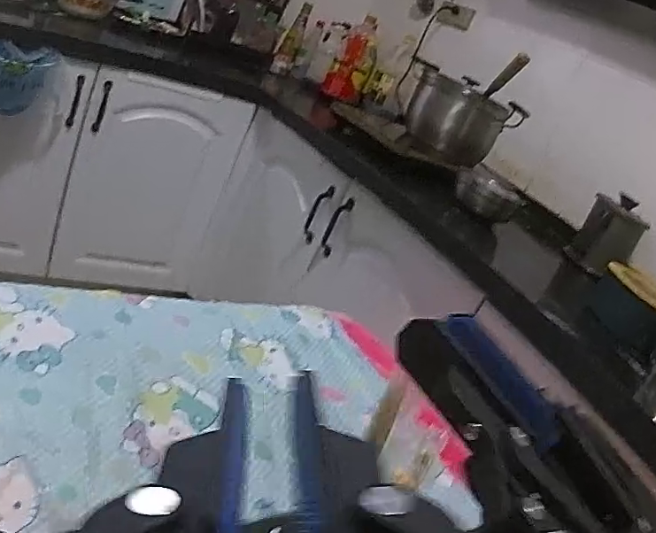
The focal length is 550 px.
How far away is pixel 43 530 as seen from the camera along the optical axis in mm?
311

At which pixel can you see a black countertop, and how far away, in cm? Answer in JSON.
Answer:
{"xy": [406, 180], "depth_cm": 96.9}

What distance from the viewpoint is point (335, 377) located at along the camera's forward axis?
644 millimetres

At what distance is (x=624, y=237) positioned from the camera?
3.275 ft

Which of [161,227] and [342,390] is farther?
[161,227]

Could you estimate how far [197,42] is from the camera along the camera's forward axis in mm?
1540

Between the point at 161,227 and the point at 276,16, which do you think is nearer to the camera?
the point at 161,227

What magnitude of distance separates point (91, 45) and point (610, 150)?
1.205 meters

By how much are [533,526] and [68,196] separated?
4.303ft

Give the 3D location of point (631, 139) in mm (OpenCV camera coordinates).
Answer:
(715, -291, 1109)

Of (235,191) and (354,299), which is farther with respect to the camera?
(235,191)

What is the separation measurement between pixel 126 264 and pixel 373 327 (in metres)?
0.778

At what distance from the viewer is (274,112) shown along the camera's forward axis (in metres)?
1.252

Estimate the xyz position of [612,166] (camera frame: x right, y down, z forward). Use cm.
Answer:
(67.4, -23.0, 114.8)

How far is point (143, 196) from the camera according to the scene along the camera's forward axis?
130.7 cm

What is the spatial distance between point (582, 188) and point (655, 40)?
418mm

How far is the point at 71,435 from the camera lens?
39.6 centimetres

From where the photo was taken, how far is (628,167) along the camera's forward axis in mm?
1115
